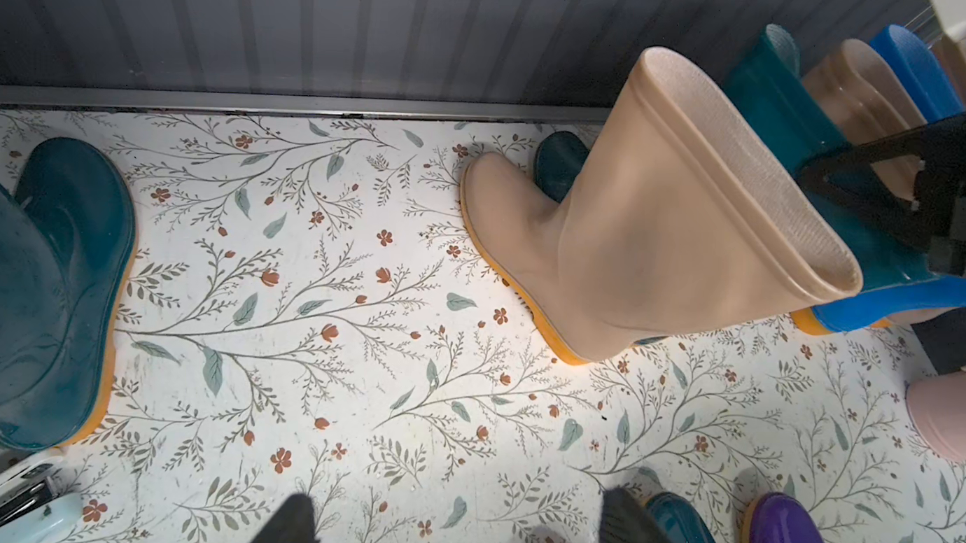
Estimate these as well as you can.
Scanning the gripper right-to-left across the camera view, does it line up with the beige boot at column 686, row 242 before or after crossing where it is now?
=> Before.
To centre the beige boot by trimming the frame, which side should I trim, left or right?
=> Left.
